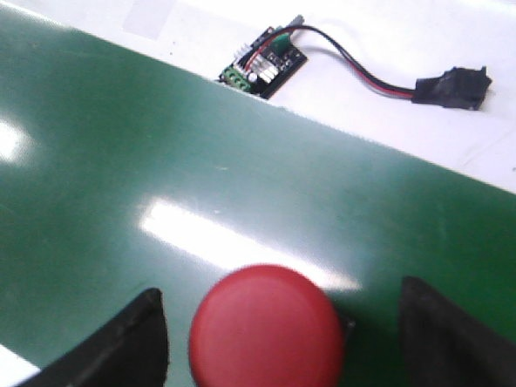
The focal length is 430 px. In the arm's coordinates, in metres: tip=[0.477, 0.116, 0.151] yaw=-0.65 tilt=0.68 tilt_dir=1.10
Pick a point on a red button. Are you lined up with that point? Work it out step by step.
Red button: pixel (266, 335)
Spot straight below the gripper: (287, 317)
Gap right in the image: about -0.003 m
Gap up in the image: about -0.005 m
Image right, in the arm's axes = (cos(yaw), sin(yaw)) = (cos(-0.65), sin(-0.65)) = (0.796, -0.605)
Image up, in the arm's axes = (-sin(yaw), cos(yaw)) = (0.605, 0.796)
Move = gap right * image right + gap up * image up = -0.003 * (0.796, -0.605) + (-0.005) * (0.605, 0.796) = (-0.005, -0.002) m
Target = tip + move = (0.477, 0.116) + (-0.005, -0.002) = (0.472, 0.114) m
Length of the move = sqrt((-0.005)^2 + (-0.002)^2) = 0.005 m
Lined up (within 0.02 m)? 0.005 < 0.02, so yes
